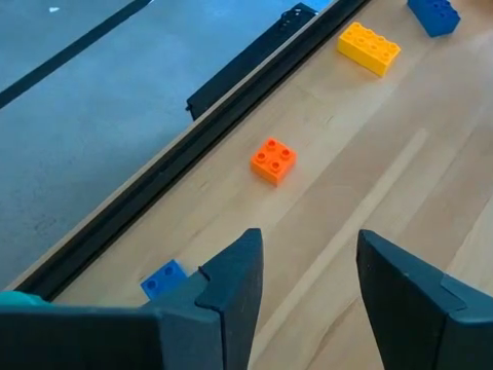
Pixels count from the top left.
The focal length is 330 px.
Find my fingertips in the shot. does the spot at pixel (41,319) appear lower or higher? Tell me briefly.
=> The spot at pixel (41,319) is lower in the shot.
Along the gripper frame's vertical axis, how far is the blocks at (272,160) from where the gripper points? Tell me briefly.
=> Move 27 mm down.
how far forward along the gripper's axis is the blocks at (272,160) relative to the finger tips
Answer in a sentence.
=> The axial distance from the jaws to the blocks at (272,160) is 206 mm.
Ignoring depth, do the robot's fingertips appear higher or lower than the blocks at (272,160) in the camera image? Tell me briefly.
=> In the camera image, the robot's fingertips appear lower than the blocks at (272,160).
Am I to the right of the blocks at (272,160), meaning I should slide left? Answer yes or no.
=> Yes
